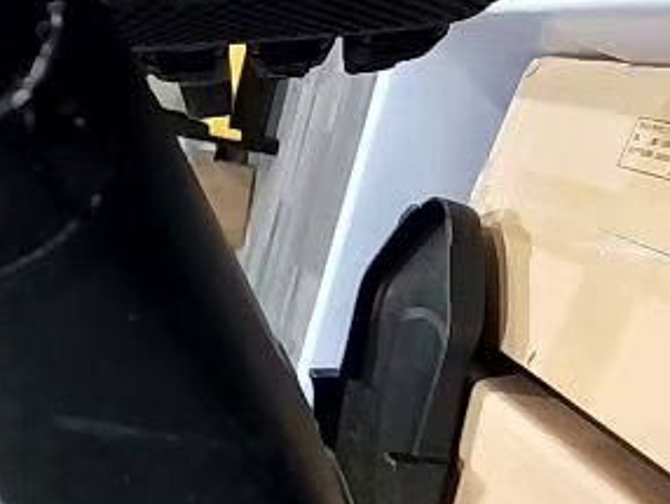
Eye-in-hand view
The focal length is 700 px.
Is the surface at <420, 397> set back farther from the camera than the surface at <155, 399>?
Yes.
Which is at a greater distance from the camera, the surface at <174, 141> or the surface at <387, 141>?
That would be the surface at <387, 141>.
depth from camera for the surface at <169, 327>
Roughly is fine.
6 cm.
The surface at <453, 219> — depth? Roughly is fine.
Approximately 48 cm.
